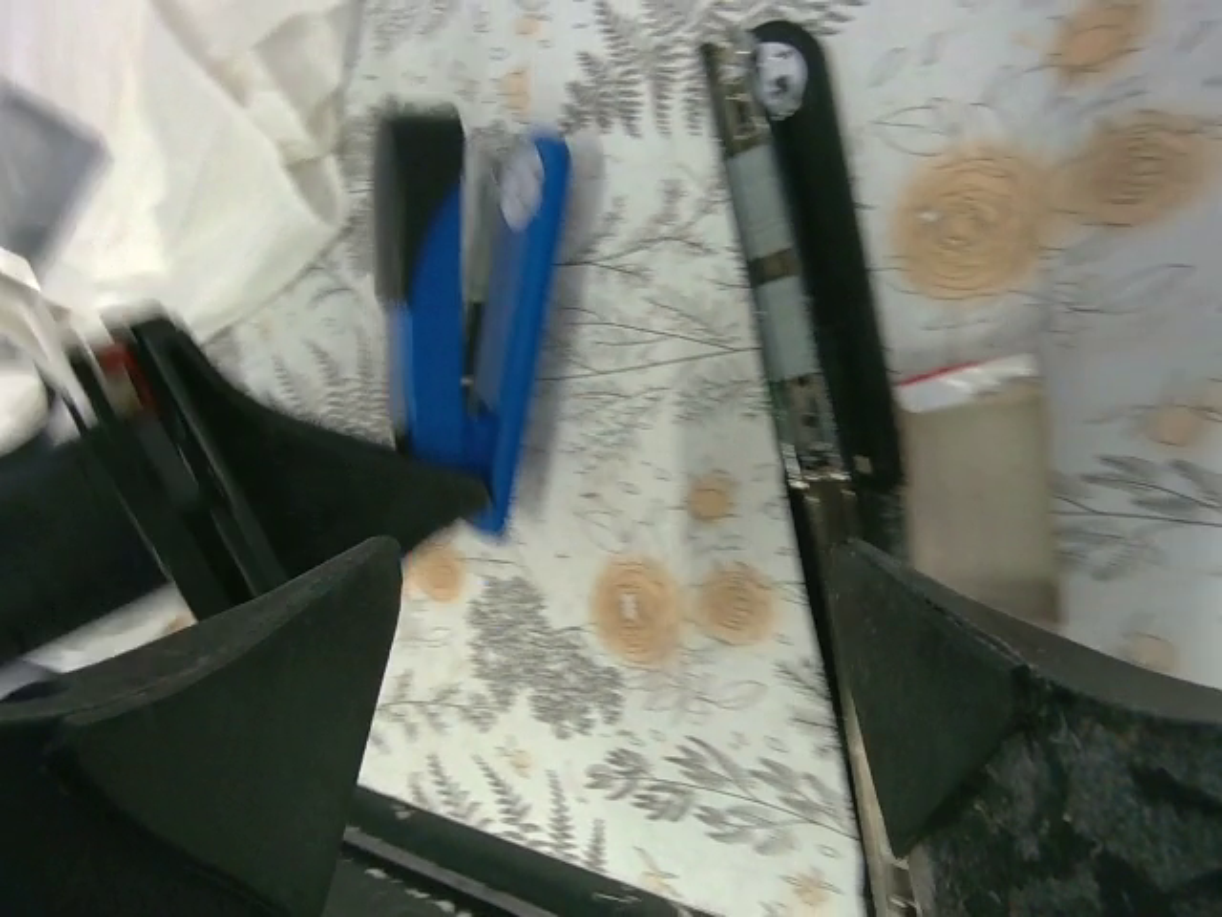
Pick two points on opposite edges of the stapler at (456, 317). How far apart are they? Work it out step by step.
Actual size ≈ 5.6 cm
Opposite edges: (385, 306), (543, 331)
Size in the image = sqrt((543 - 385)^2 + (331 - 306)^2) = 160 px
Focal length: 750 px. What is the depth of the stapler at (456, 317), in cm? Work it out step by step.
Distance = focal length * actual size / size in the image = 750 * 5.6 / 160 = 26.2 cm
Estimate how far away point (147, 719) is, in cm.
7.1
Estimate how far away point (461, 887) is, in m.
0.345
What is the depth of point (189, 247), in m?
0.408
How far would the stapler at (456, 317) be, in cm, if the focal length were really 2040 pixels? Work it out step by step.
Distance = focal length * actual size / size in the image = 2040 * 5.6 / 160 = 71.4 cm
